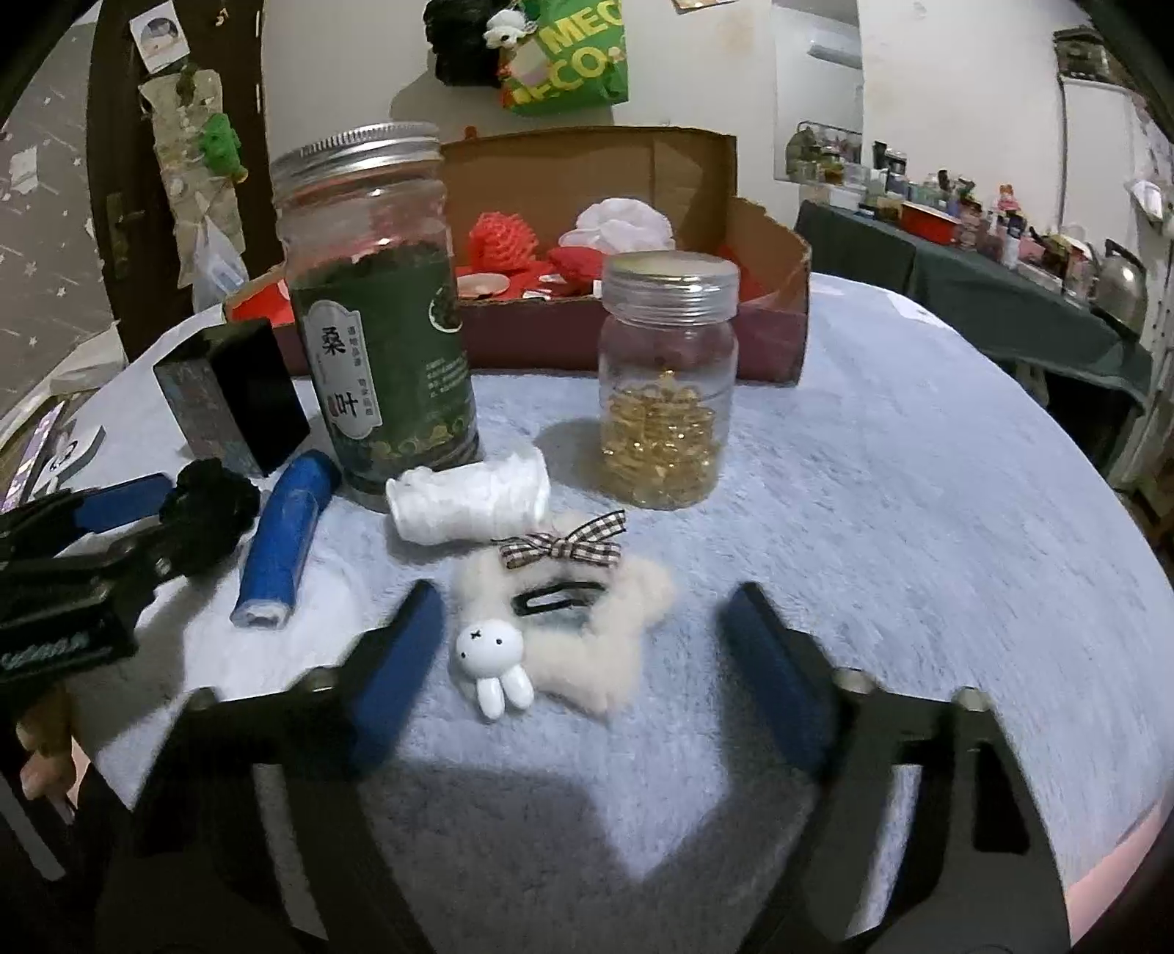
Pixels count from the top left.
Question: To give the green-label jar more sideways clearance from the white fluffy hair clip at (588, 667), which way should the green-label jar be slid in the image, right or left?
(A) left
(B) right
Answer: (A)

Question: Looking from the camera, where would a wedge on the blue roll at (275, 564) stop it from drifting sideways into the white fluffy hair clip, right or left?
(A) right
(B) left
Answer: (A)

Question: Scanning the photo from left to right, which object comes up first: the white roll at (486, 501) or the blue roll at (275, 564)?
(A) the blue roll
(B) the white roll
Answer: (A)

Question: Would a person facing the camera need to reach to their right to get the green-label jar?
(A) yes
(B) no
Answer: (A)

